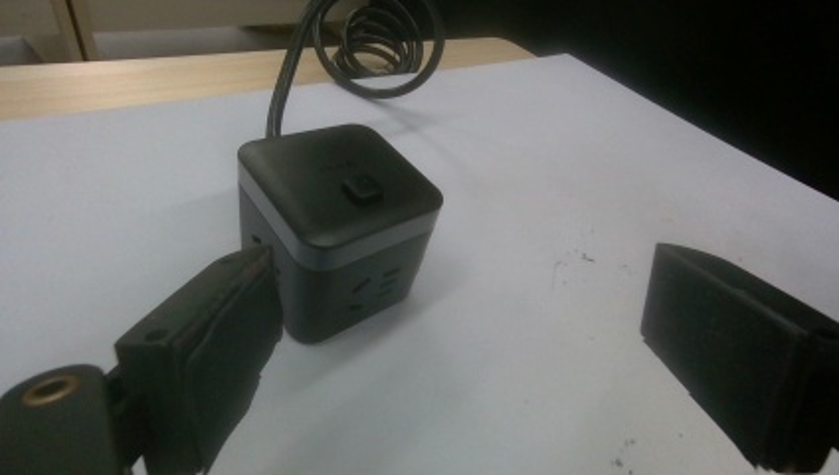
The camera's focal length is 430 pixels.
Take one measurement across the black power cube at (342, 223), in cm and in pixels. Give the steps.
True span ≈ 7.9 cm
Edge pixels: (298, 133), (385, 308)
Span in the image = sqrt((385 - 298)^2 + (308 - 133)^2) = 195 px
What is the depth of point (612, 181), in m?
0.329
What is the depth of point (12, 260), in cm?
16.2
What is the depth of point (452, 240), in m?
0.234
